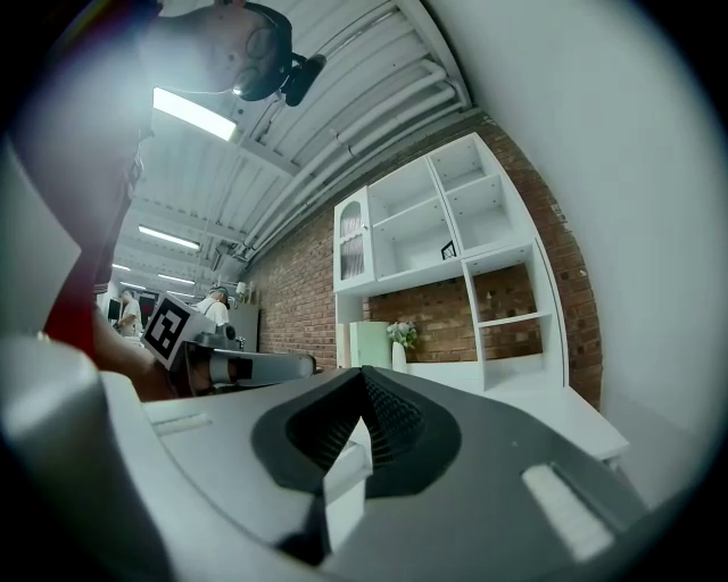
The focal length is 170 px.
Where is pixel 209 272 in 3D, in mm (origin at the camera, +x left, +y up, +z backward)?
(4401, 432, -3916)

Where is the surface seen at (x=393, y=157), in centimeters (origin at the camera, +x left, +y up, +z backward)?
(-26.1, 120.3, -136.0)

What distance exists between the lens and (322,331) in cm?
149.8

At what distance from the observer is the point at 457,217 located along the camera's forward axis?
2.742 ft

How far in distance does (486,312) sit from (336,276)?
0.846 metres

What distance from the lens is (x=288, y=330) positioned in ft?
6.208

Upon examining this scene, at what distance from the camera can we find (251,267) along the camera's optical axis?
3.364m

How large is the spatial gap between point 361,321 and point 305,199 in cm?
162.4

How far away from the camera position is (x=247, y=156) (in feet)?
4.340

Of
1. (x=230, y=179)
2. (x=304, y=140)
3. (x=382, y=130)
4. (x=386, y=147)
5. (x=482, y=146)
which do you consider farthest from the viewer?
(x=230, y=179)

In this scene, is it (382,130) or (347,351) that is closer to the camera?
(347,351)

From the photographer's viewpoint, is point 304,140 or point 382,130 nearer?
point 382,130

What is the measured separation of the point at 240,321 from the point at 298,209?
5.938ft

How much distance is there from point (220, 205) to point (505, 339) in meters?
3.609

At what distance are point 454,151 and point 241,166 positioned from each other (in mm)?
2276

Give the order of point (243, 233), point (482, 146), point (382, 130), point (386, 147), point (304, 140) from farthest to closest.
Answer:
1. point (243, 233)
2. point (304, 140)
3. point (386, 147)
4. point (382, 130)
5. point (482, 146)

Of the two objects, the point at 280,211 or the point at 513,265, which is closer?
the point at 513,265

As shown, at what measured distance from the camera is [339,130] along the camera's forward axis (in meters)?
1.199

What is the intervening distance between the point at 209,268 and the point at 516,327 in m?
5.898

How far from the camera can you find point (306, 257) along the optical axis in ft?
6.265

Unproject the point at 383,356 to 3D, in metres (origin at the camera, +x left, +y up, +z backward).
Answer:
(-0.104, -0.377, -0.899)

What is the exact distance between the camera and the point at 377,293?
1.085m

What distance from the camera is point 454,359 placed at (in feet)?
2.662
